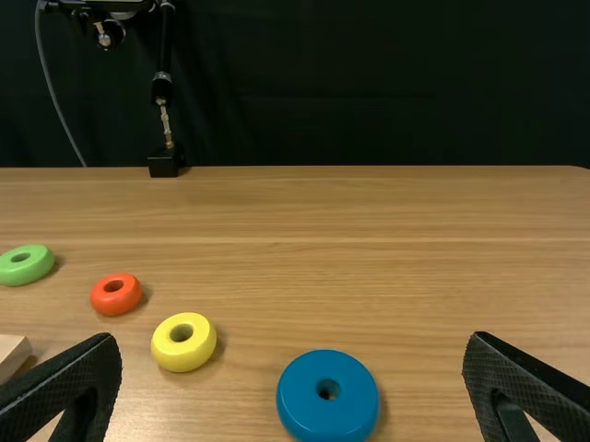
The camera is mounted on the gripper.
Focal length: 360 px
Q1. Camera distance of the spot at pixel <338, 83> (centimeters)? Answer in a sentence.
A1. The spot at pixel <338, 83> lies at roughly 66.2cm from the camera.

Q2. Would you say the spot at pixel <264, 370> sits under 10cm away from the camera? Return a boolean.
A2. False

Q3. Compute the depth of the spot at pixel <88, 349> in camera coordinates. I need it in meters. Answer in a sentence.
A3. The estimated depth of the spot at pixel <88, 349> from the camera is 0.082m.

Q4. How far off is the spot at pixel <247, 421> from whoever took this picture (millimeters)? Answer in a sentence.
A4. From the viewpoint of this photo, the spot at pixel <247, 421> is 235mm away.

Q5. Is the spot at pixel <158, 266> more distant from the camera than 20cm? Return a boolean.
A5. True

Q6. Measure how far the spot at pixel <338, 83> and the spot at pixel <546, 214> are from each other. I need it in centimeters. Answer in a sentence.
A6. The vector from the spot at pixel <338, 83> to the spot at pixel <546, 214> has a length of 40.1cm.

